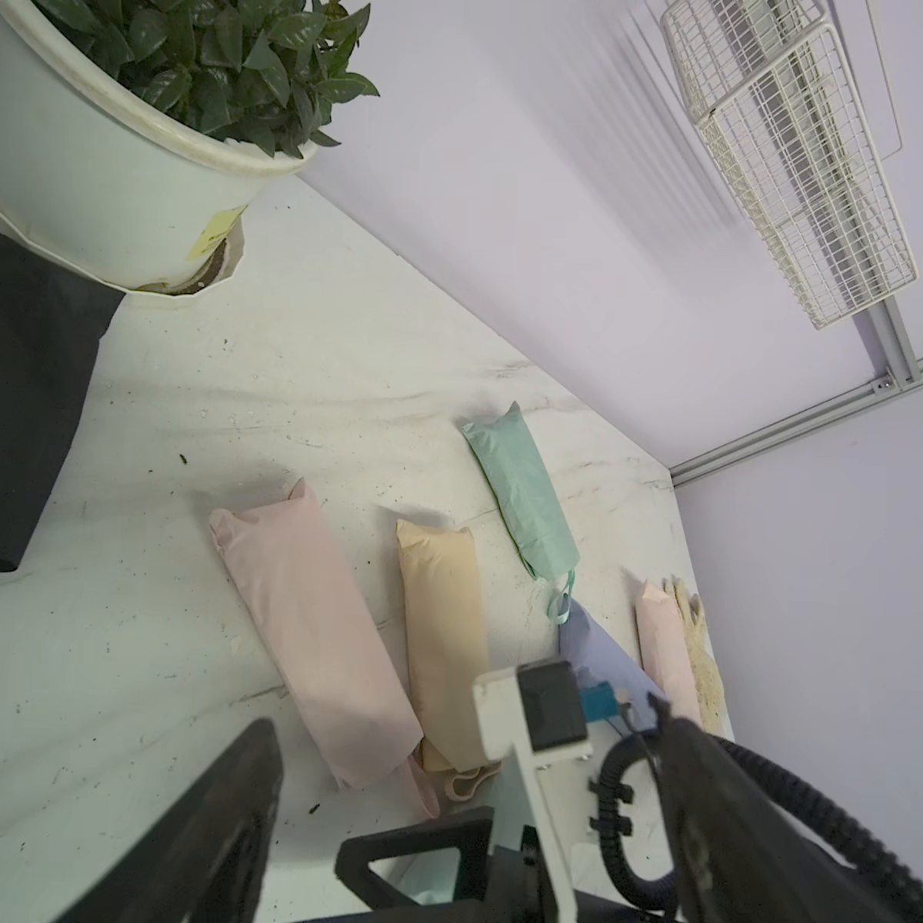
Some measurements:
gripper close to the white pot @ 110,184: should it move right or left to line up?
left

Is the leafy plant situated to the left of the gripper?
yep

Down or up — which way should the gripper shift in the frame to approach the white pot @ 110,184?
up

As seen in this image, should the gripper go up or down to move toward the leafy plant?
up

